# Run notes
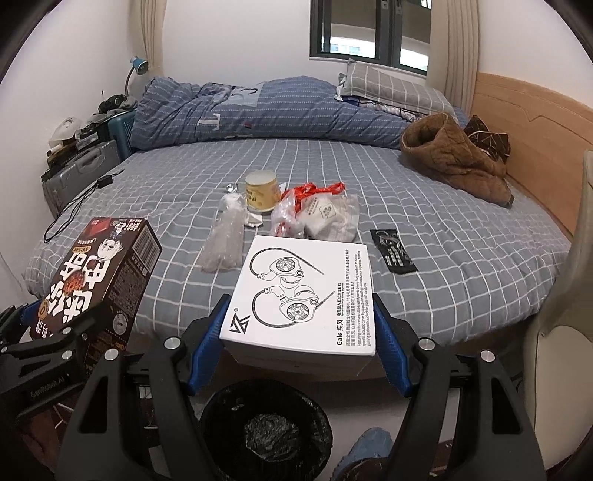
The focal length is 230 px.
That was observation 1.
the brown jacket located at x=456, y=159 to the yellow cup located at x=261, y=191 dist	65 cm.
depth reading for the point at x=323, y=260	12 cm.
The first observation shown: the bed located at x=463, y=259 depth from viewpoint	36 cm.
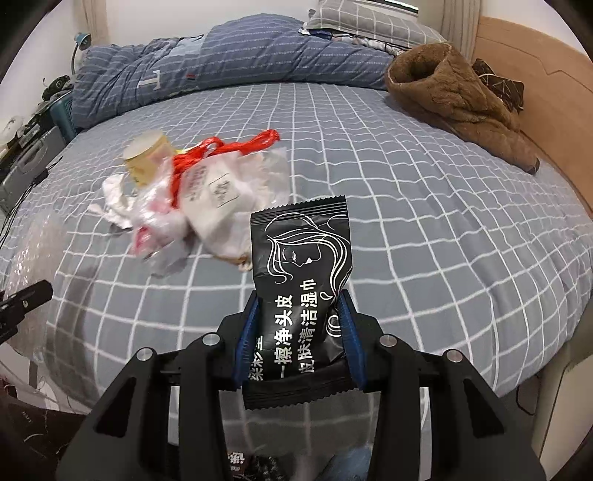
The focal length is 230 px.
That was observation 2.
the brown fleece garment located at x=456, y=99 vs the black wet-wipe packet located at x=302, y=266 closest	The black wet-wipe packet.
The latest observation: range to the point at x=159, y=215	17 cm.
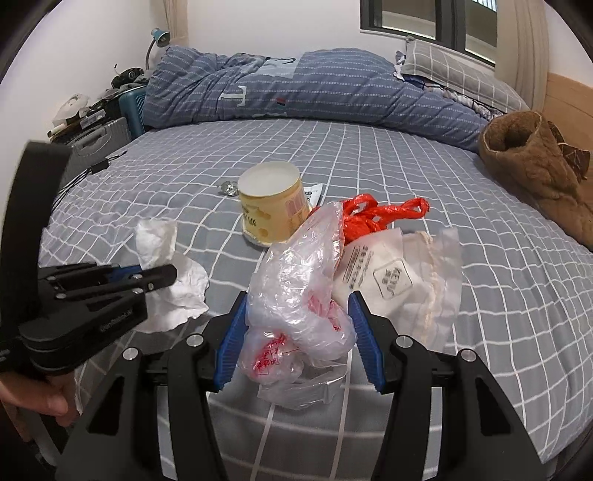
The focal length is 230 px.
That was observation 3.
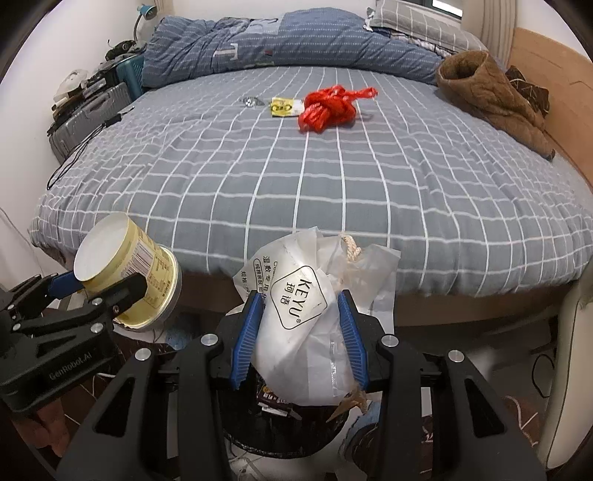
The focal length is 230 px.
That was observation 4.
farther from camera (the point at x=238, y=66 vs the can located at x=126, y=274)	The point at x=238, y=66.
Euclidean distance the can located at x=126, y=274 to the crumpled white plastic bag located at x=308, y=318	12 cm.
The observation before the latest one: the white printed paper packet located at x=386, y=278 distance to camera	16 cm.
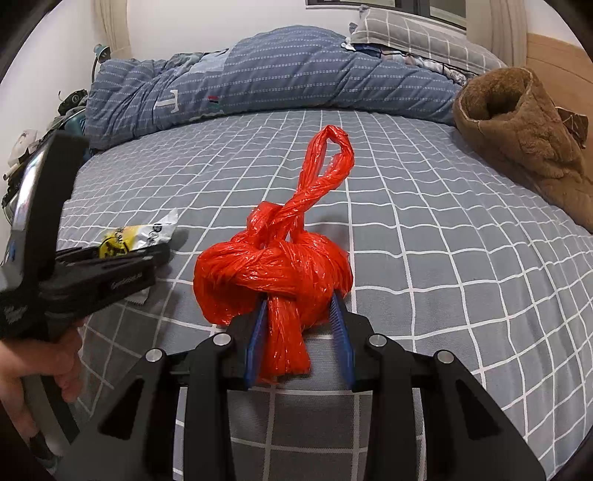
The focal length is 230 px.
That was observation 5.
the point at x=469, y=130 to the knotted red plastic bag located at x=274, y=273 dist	49 cm.
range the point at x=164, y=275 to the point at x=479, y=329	27 cm.
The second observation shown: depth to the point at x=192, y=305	16 cm.
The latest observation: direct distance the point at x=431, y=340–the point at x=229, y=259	14 cm.
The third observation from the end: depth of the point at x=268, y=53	84 cm.
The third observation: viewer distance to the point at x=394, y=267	16 cm.
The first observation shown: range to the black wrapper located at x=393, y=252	39 cm.
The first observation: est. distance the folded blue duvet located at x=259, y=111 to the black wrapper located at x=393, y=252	87 cm.
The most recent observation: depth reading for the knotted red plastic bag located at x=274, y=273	10 cm.
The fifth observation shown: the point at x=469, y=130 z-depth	34 cm.
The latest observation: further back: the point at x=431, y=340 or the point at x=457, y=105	The point at x=457, y=105.
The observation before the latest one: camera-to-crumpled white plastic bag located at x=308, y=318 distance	10 cm.
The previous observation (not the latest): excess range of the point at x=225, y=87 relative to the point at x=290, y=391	51 cm.
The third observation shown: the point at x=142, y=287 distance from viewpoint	13 cm.
